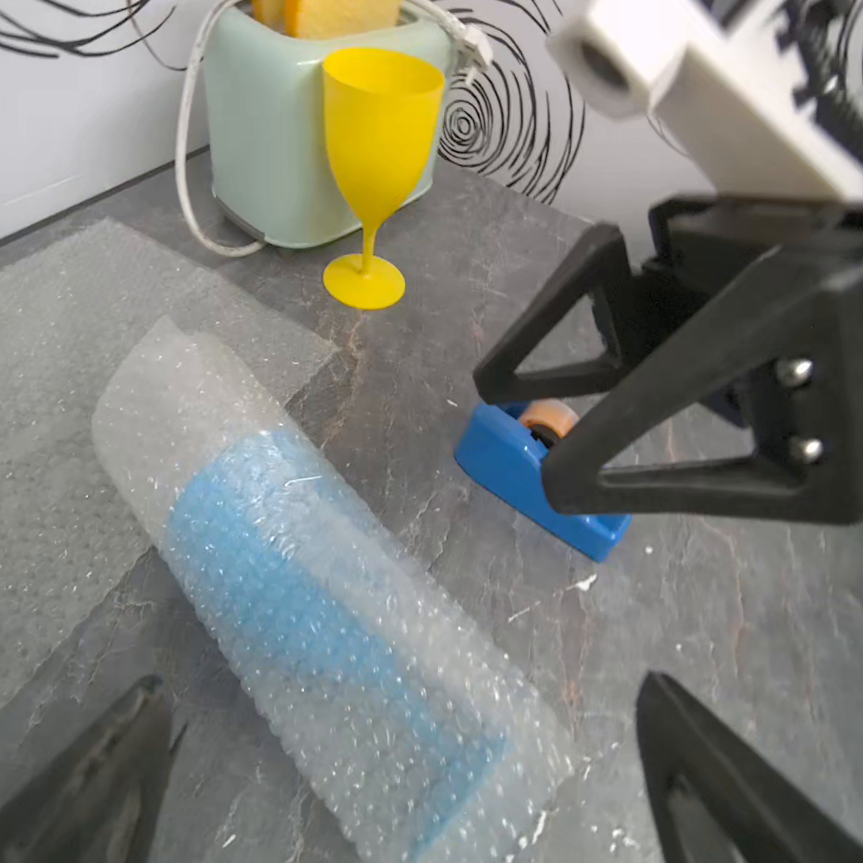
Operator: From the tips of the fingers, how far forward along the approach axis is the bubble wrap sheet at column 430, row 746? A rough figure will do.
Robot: 0.06 m
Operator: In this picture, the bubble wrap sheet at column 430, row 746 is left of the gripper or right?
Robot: right
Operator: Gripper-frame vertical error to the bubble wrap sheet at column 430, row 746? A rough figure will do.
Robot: down by 0.11 m
